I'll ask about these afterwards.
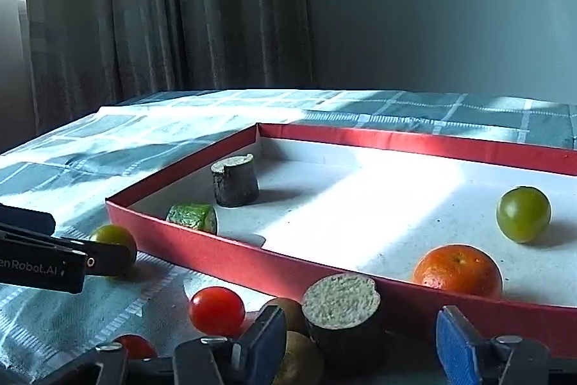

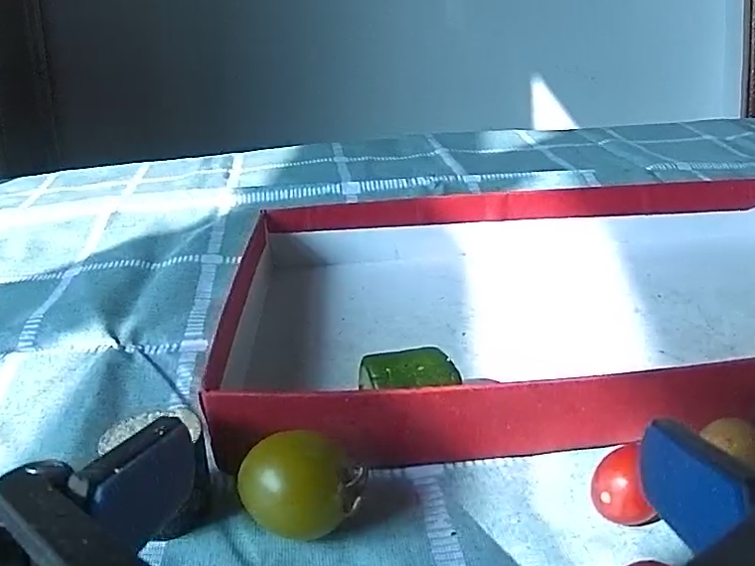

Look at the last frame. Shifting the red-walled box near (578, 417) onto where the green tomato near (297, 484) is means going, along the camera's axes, 88 mm left, 11 mm down and 37 mm back.
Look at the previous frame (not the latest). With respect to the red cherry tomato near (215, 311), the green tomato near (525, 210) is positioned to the right in the frame.
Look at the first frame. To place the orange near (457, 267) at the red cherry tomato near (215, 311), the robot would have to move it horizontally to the left in the image.
